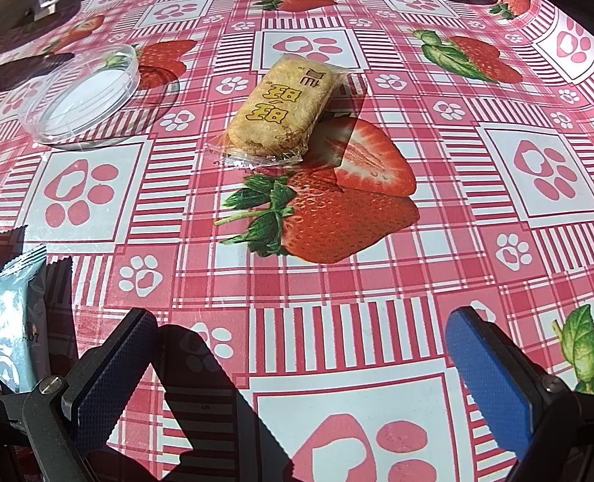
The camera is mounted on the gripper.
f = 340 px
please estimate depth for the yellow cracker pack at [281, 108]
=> The camera is 116mm from the yellow cracker pack at [281, 108].
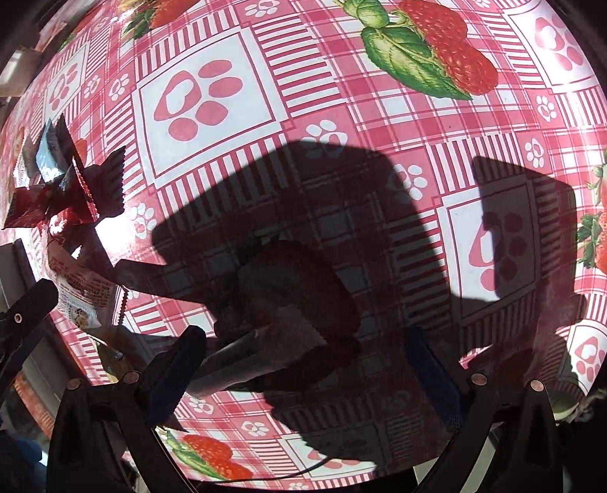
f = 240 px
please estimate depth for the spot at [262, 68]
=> The camera is 78mm from the spot at [262, 68].
